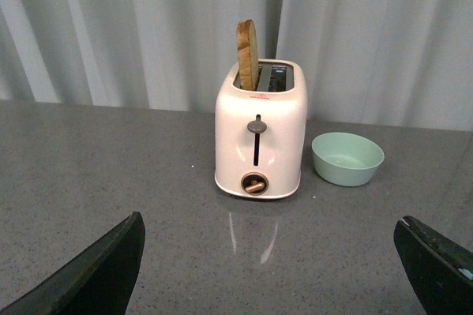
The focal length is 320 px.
how much distance between gripper fingers and the toaster
(Unit: inches)
=> about 11.5 inches
Are my fingertips within 32 inches of the bread slice? (yes/no)
=> yes
